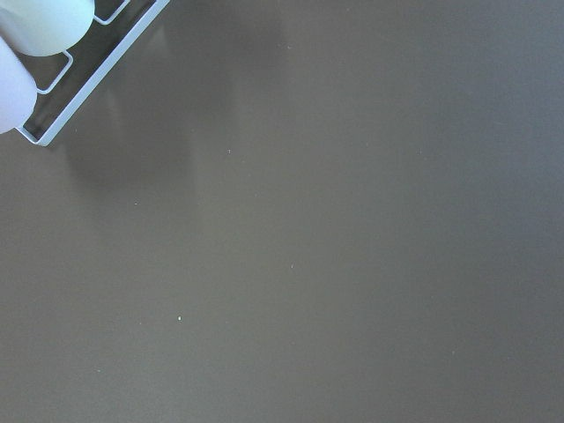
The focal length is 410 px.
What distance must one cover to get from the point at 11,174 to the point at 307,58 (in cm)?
30.2

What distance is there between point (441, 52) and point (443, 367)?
28.6cm

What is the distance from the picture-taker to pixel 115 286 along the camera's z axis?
385mm

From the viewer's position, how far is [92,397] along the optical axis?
38.6cm

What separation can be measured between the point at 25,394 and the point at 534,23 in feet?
1.924

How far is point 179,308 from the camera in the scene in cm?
38.2

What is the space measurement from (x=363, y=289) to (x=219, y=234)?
0.464 feet

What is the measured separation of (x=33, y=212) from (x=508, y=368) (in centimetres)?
46.3

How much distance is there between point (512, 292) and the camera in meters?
0.369

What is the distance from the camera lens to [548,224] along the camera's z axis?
14.46 inches

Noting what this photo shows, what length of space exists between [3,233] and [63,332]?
4.37 inches

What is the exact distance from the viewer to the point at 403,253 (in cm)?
37.3

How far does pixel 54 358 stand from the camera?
1.273 feet

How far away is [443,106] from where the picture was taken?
0.373 metres

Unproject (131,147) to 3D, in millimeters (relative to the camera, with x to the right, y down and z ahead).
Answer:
(-142, -62, 386)

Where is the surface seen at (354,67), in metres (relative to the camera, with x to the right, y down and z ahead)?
(0.066, -0.135, 0.377)

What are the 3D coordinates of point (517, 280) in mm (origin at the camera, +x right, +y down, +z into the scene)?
(212, 60, 368)

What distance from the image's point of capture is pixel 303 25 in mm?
379
